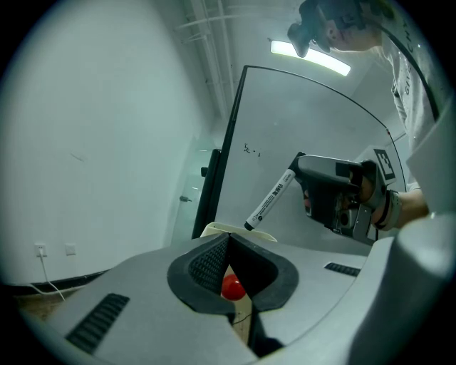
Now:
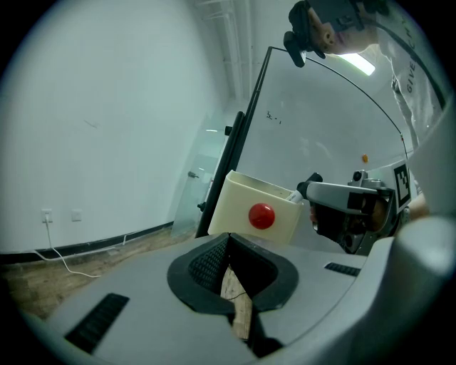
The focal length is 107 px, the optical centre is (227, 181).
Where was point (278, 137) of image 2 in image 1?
[257, 172]
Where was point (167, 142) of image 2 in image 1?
[155, 168]
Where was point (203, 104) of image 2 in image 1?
[189, 126]
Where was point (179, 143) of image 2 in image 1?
[169, 168]
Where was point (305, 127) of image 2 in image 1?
[286, 155]
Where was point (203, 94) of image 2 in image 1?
[188, 117]
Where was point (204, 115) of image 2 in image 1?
[192, 137]
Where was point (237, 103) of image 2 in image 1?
[223, 122]
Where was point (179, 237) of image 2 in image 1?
hidden
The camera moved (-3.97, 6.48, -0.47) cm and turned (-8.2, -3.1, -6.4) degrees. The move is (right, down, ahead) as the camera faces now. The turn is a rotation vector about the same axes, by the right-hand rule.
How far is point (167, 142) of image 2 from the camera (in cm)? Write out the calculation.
Match in image 1: (155, 168)
Lens distortion: too large to triangulate
Depth ≈ 129.6 cm
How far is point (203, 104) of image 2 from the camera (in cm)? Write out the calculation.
Match in image 1: (189, 126)
Lens distortion: too large to triangulate
Depth ≈ 169.3 cm
